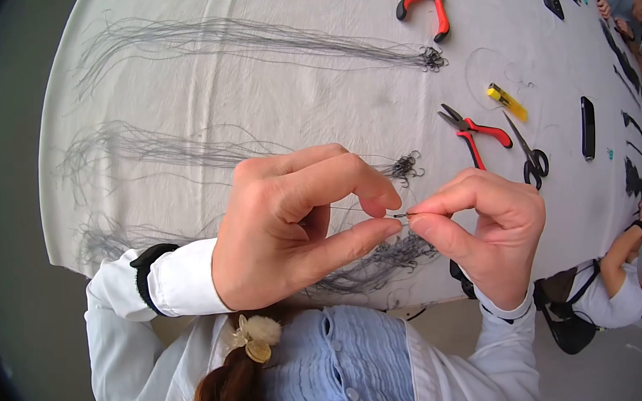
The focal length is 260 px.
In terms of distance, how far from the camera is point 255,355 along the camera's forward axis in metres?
0.156

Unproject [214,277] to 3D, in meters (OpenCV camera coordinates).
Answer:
(-0.061, 0.043, 0.131)

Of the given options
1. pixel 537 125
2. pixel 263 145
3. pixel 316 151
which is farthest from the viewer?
pixel 537 125

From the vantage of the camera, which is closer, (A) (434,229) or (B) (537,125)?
(A) (434,229)

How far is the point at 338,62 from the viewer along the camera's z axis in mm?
238

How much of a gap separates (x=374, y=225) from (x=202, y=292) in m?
0.106

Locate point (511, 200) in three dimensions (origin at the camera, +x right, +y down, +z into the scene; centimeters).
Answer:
(10.1, 0.1, 10.9)

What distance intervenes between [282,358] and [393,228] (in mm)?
144

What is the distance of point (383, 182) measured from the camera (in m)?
0.117

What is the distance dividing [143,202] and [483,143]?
1.365ft

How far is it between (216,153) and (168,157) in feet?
0.187

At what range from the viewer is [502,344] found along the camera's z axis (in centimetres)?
21.5

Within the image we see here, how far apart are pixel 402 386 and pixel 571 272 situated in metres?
1.092

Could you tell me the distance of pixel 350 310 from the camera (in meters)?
0.250

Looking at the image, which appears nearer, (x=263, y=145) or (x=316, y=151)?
(x=316, y=151)

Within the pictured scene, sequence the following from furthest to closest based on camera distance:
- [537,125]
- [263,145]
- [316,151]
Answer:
1. [537,125]
2. [263,145]
3. [316,151]

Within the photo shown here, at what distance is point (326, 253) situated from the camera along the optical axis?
0.126 meters

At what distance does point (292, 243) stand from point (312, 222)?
3.2cm

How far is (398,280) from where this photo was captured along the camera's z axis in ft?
0.939

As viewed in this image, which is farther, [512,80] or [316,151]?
[512,80]

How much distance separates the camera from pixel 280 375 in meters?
0.158

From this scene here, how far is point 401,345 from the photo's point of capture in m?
0.202

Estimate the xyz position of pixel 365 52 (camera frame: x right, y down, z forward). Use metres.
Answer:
(0.045, -0.160, 0.239)
